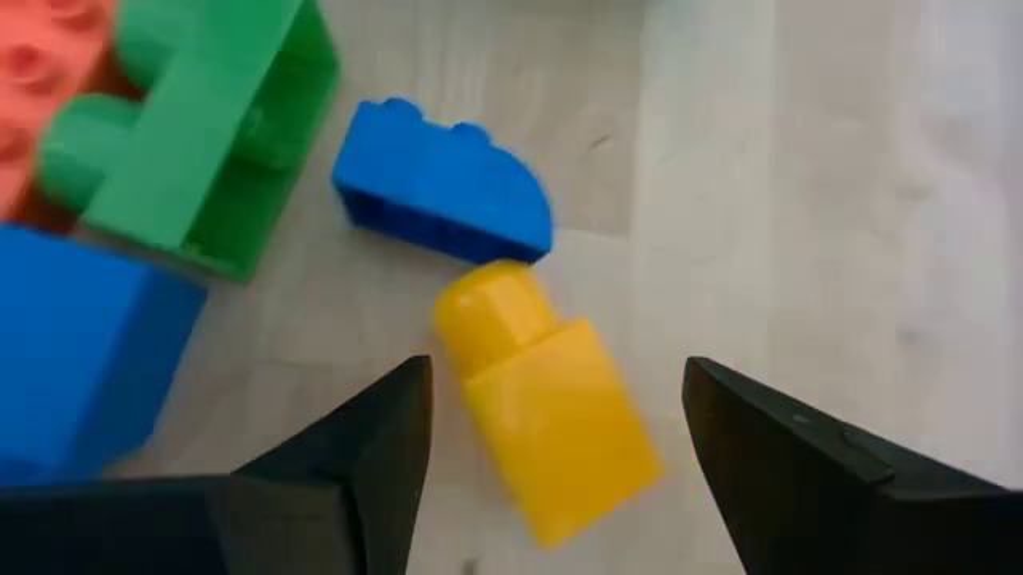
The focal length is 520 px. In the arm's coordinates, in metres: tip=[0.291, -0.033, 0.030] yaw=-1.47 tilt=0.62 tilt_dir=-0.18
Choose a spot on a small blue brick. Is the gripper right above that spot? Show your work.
Small blue brick: pixel (435, 189)
Where the gripper would land: (564, 381)
Gap right in the picture ≈ -0.028 m
Gap up in the picture ≈ 0.038 m
Picture right, in the arm's axes = (cos(yaw), sin(yaw)) = (cos(-1.47), sin(-1.47)) = (0.101, -0.995)
Picture up, in the arm's axes = (-sin(yaw), cos(yaw)) = (0.995, 0.101)
Move = gap right × picture right + gap up × picture up = -0.028 × (0.101, -0.995) + 0.038 × (0.995, 0.101) = (0.035, 0.032) m
Goal = tip + move = (0.291, -0.033) + (0.035, 0.032) = (0.326, -0.001) m
Distance to move = √(0.035² + 0.032²) = 0.047 m
Lined up (within 0.02 m)? 0.047 ≥ 0.02, so no
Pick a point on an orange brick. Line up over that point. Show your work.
Orange brick: pixel (58, 66)
Where the gripper would land: (564, 381)
Gap right in the picture ≈ -0.105 m
Gap up in the picture ≈ 0.062 m
Picture right, in the arm's axes = (cos(yaw), sin(yaw)) = (cos(-1.47), sin(-1.47)) = (0.101, -0.995)
Picture up, in the arm's axes = (-sin(yaw), cos(yaw)) = (0.995, 0.101)
Move = gap right × picture right + gap up × picture up = -0.105 × (0.101, -0.995) + 0.062 × (0.995, 0.101) = (0.051, 0.111) m
Goal = tip + move = (0.291, -0.033) + (0.051, 0.111) = (0.342, 0.078) m
Distance to move = √(0.051² + 0.111²) = 0.122 m
Lined up already (within 0.02 m)? 0.122 ≥ 0.02, so no
